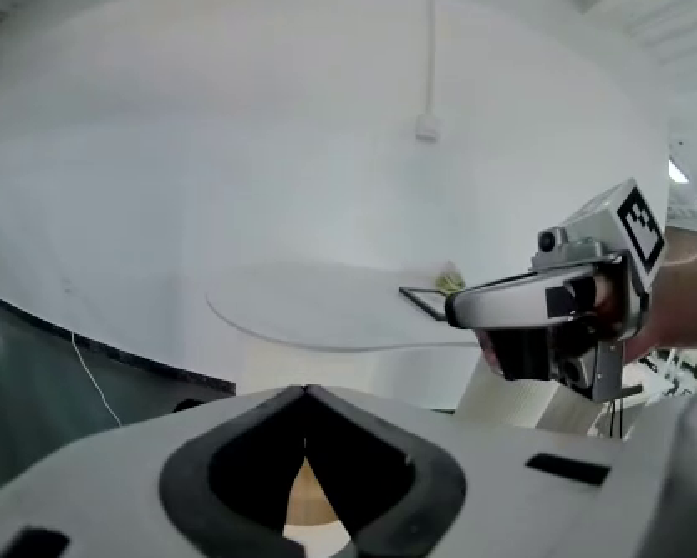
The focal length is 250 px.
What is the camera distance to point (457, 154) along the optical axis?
3.149 feet

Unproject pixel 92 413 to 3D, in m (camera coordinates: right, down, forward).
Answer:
(-1.141, 0.663, 0.726)

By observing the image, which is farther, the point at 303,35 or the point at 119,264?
the point at 119,264

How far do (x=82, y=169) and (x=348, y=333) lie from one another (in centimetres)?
151.2

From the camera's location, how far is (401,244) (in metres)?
1.038

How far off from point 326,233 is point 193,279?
2.089ft

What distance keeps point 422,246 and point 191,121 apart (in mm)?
1113

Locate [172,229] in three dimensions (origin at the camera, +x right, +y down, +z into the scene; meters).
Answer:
(-0.762, -0.214, 0.920)

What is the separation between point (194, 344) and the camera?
1.076 metres

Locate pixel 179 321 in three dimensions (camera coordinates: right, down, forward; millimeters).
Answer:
(-804, 219, 1037)

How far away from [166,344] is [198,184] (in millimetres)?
833

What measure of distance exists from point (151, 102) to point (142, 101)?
0.179 feet

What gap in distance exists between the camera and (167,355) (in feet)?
3.546

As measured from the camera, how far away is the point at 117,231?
887mm

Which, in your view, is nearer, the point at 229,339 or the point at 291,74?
the point at 291,74

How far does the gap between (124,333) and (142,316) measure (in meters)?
0.202

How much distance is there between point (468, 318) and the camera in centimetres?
16.3

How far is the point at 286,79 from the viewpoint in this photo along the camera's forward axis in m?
0.811

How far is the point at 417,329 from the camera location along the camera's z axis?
53.8 cm

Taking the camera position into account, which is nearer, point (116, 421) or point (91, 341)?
point (116, 421)

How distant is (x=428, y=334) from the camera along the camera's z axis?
0.525m
